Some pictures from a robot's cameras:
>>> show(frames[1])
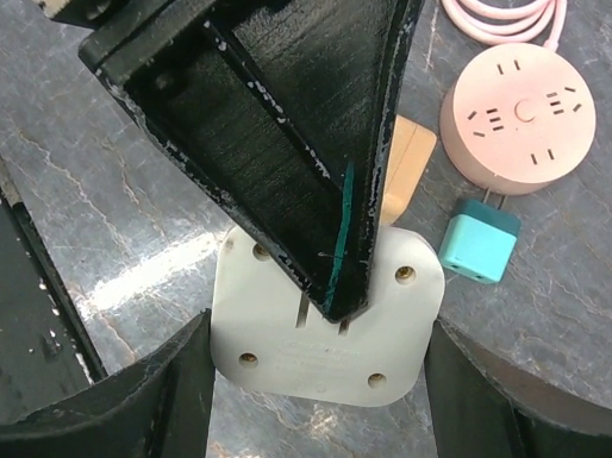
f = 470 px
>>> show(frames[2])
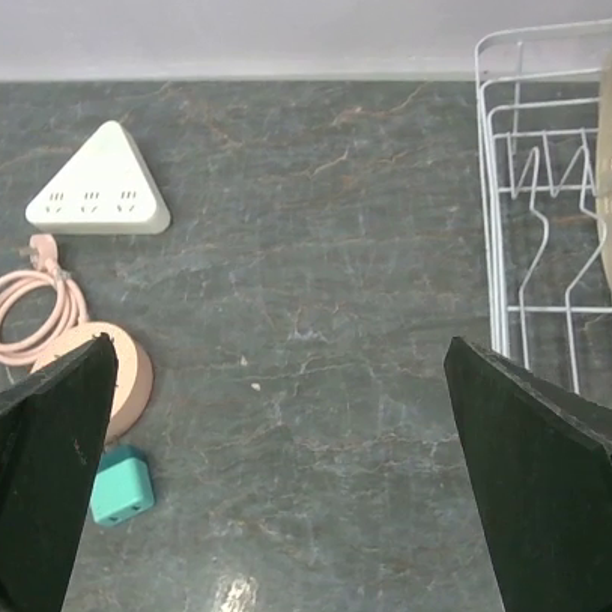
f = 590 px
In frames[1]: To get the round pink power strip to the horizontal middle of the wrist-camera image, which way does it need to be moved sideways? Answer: left
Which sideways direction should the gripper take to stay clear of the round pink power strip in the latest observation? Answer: right
